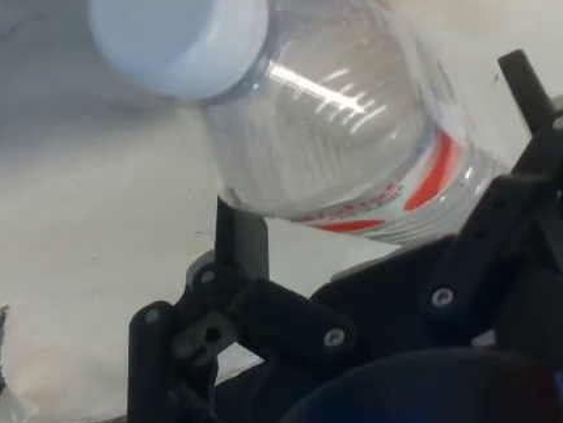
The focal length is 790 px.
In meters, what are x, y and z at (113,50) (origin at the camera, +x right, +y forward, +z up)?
(-0.032, 0.154, 0.031)

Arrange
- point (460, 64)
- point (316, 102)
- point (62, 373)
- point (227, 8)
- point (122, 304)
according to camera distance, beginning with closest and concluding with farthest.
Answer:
1. point (227, 8)
2. point (316, 102)
3. point (460, 64)
4. point (122, 304)
5. point (62, 373)

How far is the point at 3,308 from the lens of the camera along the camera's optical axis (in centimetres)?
38.9

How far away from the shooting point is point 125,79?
9.54 inches

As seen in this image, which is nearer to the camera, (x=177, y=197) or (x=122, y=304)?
(x=177, y=197)

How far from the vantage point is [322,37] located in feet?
0.571

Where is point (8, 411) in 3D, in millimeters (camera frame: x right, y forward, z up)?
(-169, 489, -124)

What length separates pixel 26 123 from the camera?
0.245m

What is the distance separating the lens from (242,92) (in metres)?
0.167

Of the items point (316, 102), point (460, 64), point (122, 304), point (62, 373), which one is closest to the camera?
point (316, 102)

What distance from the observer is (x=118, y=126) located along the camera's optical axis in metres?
0.268

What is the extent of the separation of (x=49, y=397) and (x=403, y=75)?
1.709 ft

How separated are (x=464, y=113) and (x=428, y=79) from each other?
42 mm

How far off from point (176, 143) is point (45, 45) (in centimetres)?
8.9

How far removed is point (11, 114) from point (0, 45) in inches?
1.37

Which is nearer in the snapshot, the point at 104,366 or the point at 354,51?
the point at 354,51

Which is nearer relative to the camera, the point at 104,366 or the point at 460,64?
the point at 460,64

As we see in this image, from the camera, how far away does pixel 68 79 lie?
231mm

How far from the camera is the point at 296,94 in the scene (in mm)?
173

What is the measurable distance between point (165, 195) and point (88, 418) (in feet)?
1.736

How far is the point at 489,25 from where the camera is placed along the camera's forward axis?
0.305m

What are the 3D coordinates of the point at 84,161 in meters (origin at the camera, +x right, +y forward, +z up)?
(-0.069, 0.282, 0.017)

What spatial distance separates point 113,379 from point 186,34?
554 mm
